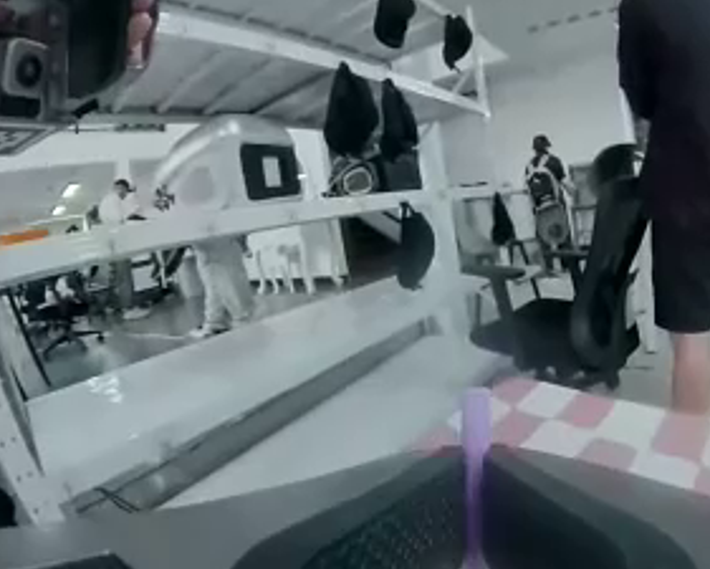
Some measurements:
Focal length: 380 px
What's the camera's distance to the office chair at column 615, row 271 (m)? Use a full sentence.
From the look of it, the office chair at column 615, row 271 is 1.02 m from the camera.

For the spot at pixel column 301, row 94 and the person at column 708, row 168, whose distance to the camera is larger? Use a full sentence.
As for the spot at pixel column 301, row 94 and the person at column 708, row 168, the farther away is the spot at pixel column 301, row 94.

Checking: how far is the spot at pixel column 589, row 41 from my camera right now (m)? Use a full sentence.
In camera coordinates, the spot at pixel column 589, row 41 has a depth of 3.60 m.

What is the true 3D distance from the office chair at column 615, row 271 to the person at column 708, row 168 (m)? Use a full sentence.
The office chair at column 615, row 271 and the person at column 708, row 168 are 0.48 m apart.

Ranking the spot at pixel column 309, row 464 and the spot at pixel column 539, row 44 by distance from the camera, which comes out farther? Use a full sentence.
Of the spot at pixel column 309, row 464 and the spot at pixel column 539, row 44, the one farther from the camera is the spot at pixel column 539, row 44.

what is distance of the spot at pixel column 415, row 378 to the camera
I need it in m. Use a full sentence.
The estimated depth of the spot at pixel column 415, row 378 from the camera is 1.84 m.

